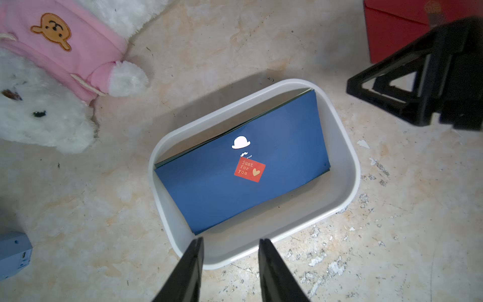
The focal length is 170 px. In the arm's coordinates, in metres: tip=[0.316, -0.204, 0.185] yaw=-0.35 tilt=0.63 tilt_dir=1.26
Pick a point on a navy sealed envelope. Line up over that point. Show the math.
Navy sealed envelope: pixel (224, 193)
Going straight down, the gripper lands at: (237, 206)
Error right in the picture ≈ -0.017 m
Error up in the picture ≈ 0.018 m
Picture right, in the arm's axes = (cos(yaw), sin(yaw)) = (cos(-0.35), sin(-0.35)) = (0.939, -0.343)
Picture up, in the arm's axes = (-sin(yaw), cos(yaw)) = (0.343, 0.939)
Move = error right · picture right + error up · picture up = -0.017 · (0.939, -0.343) + 0.018 · (0.343, 0.939) = (-0.010, 0.023) m
Goal = tip + move = (0.316, -0.204) + (-0.010, 0.023) = (0.306, -0.181) m
Length of the move = √((-0.010)² + 0.023²) = 0.025 m
Already lined up (within 0.02 m)? 0.025 ≥ 0.02, so no
